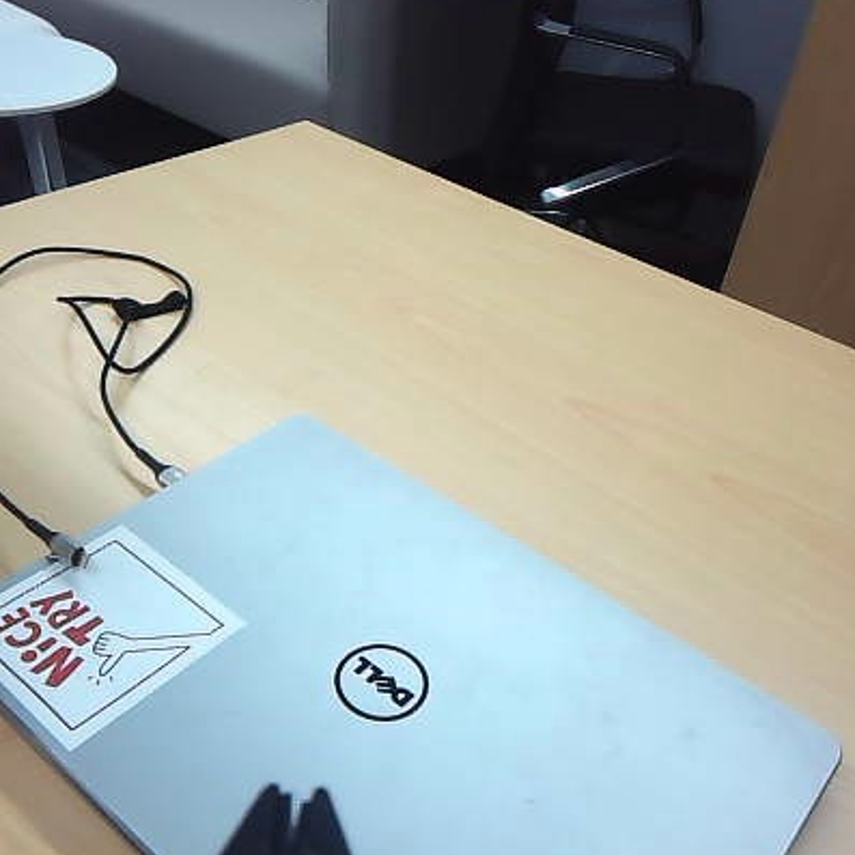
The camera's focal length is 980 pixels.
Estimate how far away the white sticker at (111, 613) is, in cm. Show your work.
True size ≈ 8.9 cm
Edge pixels: (5, 690), (173, 569)
Apparent size = √((173 − 5)² + (690 − 569)²) = 207 px
Distance from the camera = focal length × true size ÷ apparent size = 980 × 8.9 ÷ 207 = 42.1 cm
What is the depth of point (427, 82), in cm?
224.6
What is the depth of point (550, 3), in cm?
195.0
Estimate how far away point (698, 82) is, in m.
2.38
